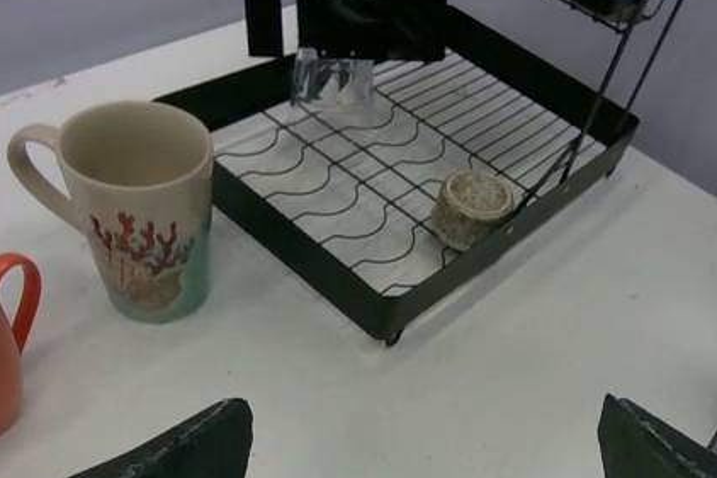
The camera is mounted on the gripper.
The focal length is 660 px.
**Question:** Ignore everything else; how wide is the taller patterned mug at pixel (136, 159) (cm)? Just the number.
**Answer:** 13.7

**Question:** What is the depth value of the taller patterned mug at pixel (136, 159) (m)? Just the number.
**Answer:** 0.460

